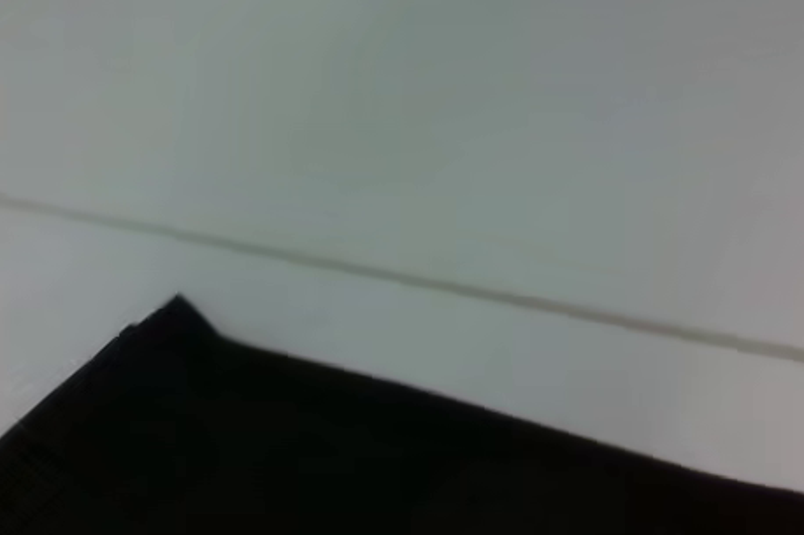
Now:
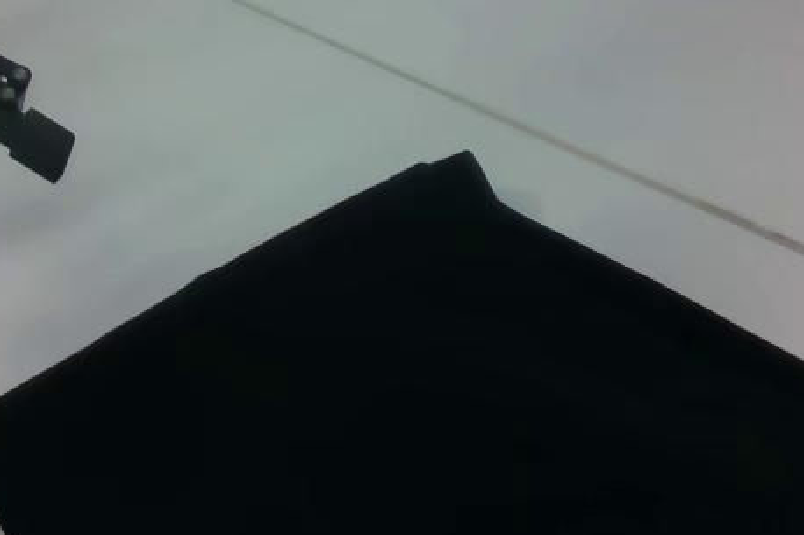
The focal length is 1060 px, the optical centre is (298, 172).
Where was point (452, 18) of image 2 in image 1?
[149, 146]
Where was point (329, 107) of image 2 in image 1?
[30, 282]
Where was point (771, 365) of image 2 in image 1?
[533, 453]
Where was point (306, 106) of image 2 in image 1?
[5, 287]
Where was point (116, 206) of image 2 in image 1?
out of view
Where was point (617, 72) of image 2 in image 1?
[322, 163]
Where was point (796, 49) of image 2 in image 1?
[485, 95]
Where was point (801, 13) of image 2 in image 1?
[482, 57]
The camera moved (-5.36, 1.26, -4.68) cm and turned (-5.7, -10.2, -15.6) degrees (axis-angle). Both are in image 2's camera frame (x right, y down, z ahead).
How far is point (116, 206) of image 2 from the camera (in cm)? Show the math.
Match in image 1: out of view, so can't triangulate
Estimated depth ≈ 51.6 cm
